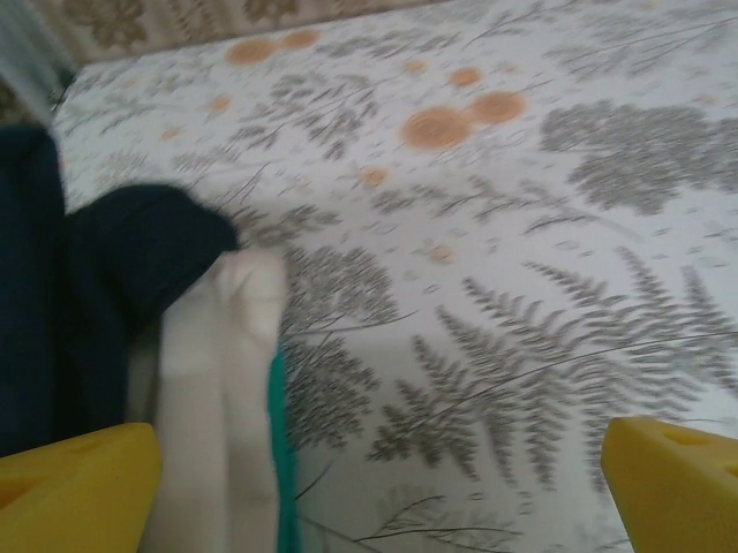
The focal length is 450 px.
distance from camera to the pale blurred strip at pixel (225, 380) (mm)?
140
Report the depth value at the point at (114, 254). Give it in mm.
123
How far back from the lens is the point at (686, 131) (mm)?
242
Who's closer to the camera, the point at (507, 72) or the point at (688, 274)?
point at (688, 274)
